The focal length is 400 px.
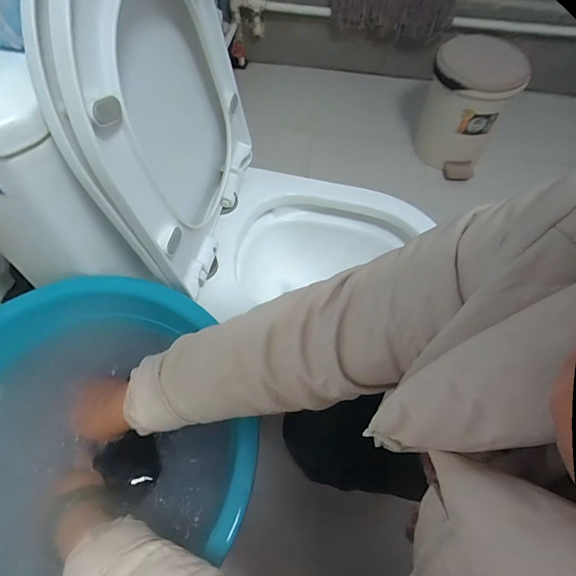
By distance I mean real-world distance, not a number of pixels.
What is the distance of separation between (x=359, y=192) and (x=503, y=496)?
64.9 cm

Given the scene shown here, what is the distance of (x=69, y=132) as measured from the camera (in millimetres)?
363

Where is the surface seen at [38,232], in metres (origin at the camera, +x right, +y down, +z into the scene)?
(-0.297, -0.066, 0.476)

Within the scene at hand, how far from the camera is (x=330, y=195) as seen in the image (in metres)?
0.79

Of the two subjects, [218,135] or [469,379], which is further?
[218,135]

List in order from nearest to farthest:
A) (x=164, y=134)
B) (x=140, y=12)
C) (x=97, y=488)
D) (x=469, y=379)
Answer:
(x=469, y=379), (x=97, y=488), (x=140, y=12), (x=164, y=134)

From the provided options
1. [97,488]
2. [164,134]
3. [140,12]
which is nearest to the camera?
[97,488]

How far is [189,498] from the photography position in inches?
17.91

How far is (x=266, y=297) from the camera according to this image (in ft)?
2.99

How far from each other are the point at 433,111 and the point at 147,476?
124.9cm

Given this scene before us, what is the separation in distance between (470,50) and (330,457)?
120.1 centimetres

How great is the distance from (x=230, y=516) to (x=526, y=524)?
14.00 inches

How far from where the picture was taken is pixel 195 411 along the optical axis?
39.9cm

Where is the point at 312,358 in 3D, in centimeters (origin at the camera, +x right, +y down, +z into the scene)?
(1.9, 5.6, 31.8)

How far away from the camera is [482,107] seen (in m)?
1.15

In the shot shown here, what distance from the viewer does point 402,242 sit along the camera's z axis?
0.79 meters

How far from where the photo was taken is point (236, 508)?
17.97 inches

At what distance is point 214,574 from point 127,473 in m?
0.21

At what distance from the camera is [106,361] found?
1.782 feet

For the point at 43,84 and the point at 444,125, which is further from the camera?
the point at 444,125

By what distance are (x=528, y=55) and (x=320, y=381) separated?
133.7 centimetres

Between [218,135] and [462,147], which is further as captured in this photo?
[462,147]

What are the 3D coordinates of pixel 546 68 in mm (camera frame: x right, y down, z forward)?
(769, -652, 1190)
